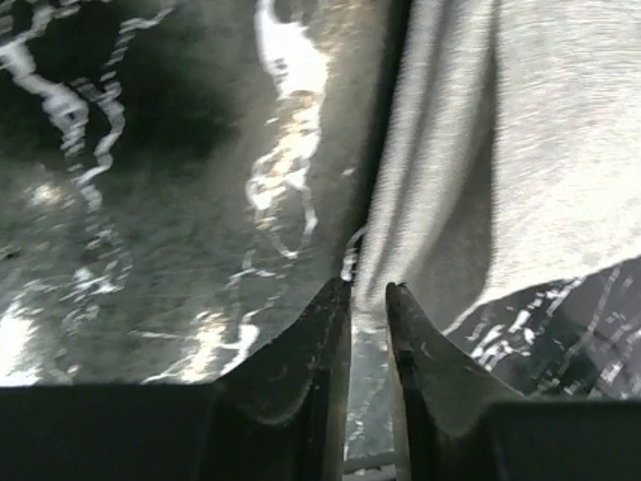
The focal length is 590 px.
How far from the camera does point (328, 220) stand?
0.193 meters

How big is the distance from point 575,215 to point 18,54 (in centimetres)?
22.5

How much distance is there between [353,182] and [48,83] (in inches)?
3.61

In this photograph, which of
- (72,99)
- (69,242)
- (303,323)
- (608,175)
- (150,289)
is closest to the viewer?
(303,323)

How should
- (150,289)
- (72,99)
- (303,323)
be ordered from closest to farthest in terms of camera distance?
(303,323) → (72,99) → (150,289)

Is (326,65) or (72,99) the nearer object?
(72,99)

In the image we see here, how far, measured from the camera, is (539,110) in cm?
18.2

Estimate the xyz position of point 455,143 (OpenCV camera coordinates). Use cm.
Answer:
(4.2, -3.0, 17.9)

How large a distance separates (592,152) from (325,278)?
12.5 centimetres

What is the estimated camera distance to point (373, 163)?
0.617 feet

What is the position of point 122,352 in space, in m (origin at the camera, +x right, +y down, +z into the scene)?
(-0.060, 0.034, 0.186)

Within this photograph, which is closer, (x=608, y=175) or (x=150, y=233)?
(x=150, y=233)

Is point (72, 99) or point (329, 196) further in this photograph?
point (329, 196)

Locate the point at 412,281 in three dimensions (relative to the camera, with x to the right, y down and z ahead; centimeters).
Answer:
(3.4, 1.5, 21.6)

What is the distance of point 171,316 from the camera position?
18.6 centimetres

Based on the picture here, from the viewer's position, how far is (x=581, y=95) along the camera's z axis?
19.3 centimetres

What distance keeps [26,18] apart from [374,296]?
0.141 m

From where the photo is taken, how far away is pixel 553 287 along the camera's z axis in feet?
0.969

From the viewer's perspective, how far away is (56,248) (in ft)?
0.510

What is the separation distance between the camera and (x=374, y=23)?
6.24 inches

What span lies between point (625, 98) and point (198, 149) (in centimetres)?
17.1

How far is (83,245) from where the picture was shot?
0.159 m

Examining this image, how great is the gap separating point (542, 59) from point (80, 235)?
14.2 cm
